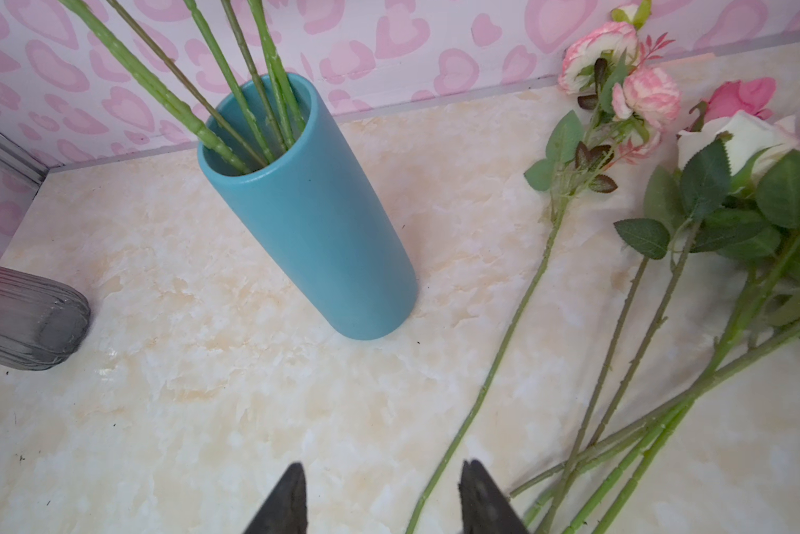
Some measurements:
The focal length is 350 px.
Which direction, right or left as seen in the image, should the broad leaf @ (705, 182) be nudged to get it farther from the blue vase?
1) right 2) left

1) right

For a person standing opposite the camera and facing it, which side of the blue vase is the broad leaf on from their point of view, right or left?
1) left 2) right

1) left

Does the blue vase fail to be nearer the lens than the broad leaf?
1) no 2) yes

1) no

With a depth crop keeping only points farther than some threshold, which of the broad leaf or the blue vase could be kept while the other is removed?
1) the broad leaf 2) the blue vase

1) the broad leaf

